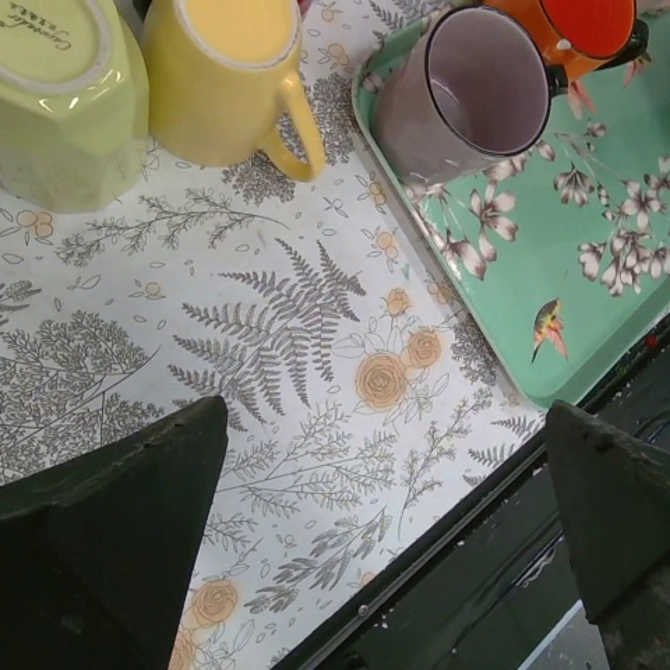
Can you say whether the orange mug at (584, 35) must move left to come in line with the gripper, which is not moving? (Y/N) Y
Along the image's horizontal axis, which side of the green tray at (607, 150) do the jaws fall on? Left
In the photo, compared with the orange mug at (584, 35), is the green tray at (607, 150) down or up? Down
